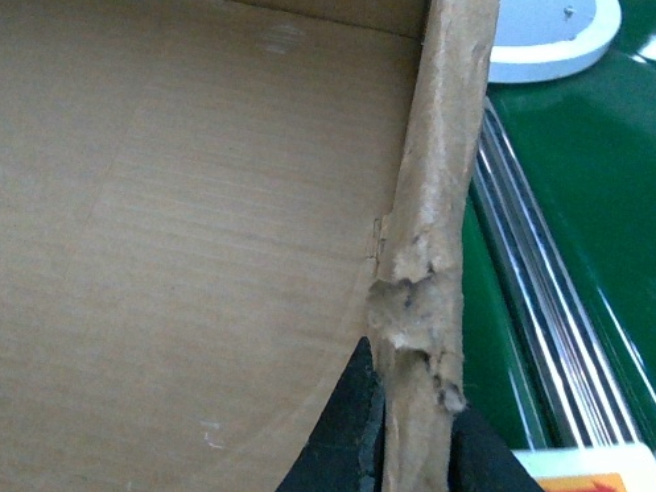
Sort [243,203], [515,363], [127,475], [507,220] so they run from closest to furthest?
[127,475] < [243,203] < [515,363] < [507,220]

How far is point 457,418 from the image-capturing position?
74 millimetres

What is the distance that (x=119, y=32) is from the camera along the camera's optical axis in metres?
0.32

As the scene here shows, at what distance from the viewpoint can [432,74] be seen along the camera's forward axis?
9.6 centimetres

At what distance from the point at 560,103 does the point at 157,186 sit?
2.040 feet

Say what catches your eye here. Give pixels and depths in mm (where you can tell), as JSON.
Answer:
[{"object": "green belt", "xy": [652, 165]}, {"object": "shiny metal rail", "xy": [541, 298], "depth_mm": 497}, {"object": "white round disc", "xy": [552, 15], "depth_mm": 966}]

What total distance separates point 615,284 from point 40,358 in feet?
1.66

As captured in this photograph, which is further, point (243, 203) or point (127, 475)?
point (243, 203)

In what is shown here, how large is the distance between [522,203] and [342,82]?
34.8 centimetres

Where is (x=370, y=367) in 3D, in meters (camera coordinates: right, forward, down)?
(0.006, 0.080, 0.018)

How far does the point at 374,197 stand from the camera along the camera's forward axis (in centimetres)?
27.8

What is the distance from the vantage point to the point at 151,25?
31.6 cm

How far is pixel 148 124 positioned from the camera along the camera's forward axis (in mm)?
294

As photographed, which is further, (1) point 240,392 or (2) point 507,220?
(2) point 507,220

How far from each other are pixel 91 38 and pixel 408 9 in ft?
0.62

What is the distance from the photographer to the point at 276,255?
267 millimetres

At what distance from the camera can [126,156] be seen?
28.7cm

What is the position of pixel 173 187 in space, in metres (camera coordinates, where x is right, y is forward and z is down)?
(-0.082, 0.280, -0.031)
